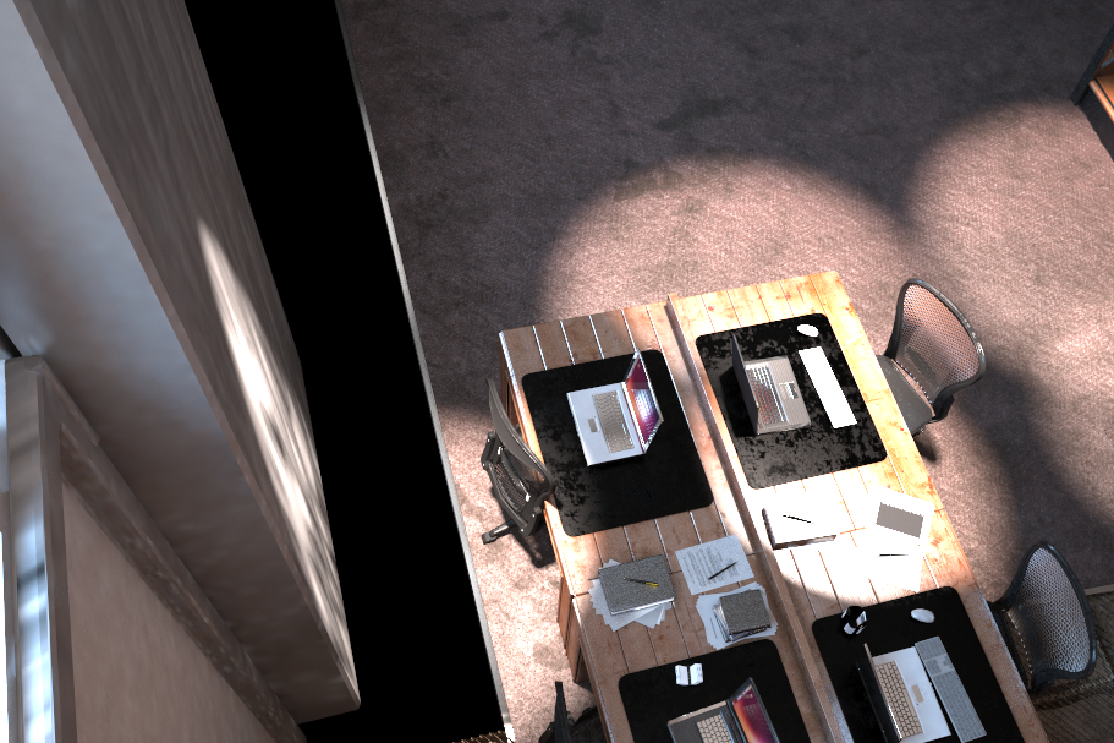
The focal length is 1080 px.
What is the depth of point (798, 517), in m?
4.748
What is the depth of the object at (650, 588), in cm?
454.4
